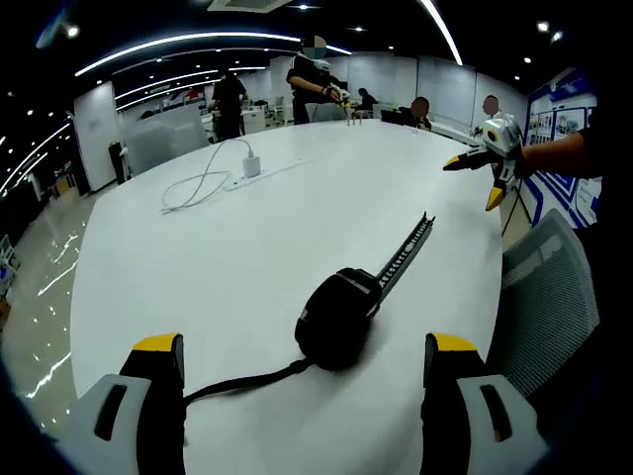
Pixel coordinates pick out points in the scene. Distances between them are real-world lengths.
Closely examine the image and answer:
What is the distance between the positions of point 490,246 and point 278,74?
258.20 inches

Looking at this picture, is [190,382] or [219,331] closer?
[190,382]

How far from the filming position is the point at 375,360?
0.596 ft

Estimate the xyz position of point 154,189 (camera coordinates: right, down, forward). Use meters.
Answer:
(-0.502, -0.166, 0.519)

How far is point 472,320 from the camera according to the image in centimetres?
20.5

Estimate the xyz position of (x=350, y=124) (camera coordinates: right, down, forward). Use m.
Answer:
(0.280, -0.839, 1.319)

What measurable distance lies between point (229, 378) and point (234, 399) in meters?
0.023

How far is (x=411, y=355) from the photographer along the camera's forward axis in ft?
0.605

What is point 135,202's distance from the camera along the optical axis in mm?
462

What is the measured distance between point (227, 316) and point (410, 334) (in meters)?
0.213

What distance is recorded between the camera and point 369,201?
0.424 metres

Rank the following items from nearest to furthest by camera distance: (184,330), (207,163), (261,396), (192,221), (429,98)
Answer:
(261,396) → (184,330) → (192,221) → (207,163) → (429,98)

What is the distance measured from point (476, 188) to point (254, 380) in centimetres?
79.5

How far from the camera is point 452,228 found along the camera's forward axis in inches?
14.07

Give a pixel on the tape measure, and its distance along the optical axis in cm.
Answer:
[337,313], 14.1 cm

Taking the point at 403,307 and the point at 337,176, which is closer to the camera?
the point at 403,307

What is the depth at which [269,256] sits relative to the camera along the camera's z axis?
297 millimetres

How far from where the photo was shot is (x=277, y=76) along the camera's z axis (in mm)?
4647
